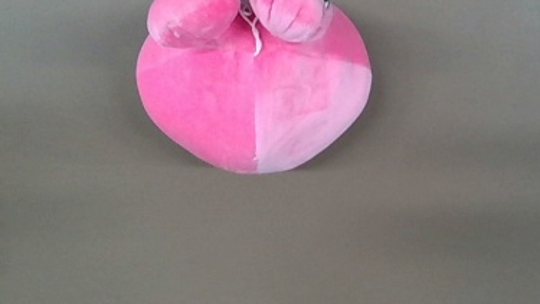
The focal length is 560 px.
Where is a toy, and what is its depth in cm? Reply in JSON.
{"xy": [252, 68], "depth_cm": 36.7}
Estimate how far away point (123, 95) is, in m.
0.519
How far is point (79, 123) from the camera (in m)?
0.524
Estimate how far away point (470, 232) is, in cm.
55.0
